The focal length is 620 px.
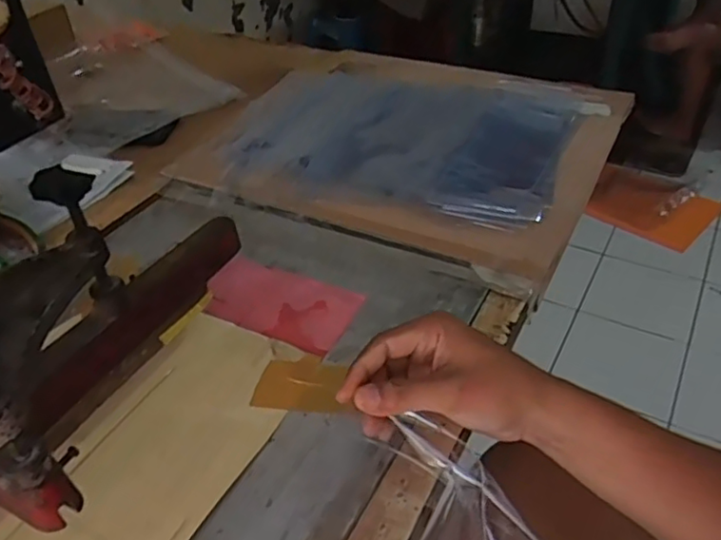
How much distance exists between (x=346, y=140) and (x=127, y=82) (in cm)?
36.7

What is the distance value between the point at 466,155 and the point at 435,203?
0.107 meters

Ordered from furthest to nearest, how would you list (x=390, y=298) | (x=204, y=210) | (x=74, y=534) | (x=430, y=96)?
(x=430, y=96) → (x=204, y=210) → (x=390, y=298) → (x=74, y=534)

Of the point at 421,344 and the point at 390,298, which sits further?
the point at 390,298

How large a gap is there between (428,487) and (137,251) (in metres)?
0.397

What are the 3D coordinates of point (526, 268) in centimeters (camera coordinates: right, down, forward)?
(15.8, -0.1, 58.7)

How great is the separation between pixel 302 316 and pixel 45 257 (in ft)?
0.760

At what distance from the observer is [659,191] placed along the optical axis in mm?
2297

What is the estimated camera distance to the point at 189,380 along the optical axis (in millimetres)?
490

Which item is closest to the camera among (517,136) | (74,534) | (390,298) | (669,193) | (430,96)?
(74,534)

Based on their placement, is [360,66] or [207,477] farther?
[360,66]

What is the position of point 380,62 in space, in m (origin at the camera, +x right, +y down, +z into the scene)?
(0.033, -0.338, 1.006)

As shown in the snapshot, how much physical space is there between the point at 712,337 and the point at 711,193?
0.963 metres

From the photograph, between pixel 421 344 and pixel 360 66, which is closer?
pixel 421 344

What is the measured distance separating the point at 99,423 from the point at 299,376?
0.151 m

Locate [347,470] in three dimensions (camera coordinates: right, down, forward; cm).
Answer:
(-0.9, 13.9, 42.8)

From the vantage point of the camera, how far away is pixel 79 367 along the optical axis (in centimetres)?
41.4

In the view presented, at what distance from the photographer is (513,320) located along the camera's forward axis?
1.772 feet

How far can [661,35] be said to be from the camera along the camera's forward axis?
237.2 cm

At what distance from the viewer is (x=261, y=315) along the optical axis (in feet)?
1.828

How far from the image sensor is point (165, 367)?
0.502m

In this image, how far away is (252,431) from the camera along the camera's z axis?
454 mm

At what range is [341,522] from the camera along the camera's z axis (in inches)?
15.81
